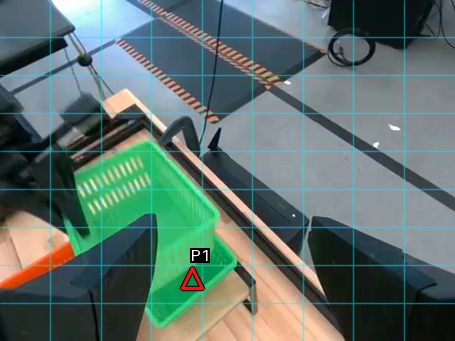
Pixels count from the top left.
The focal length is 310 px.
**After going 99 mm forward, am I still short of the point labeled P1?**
Yes.

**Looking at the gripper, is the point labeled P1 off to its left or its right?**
Left.

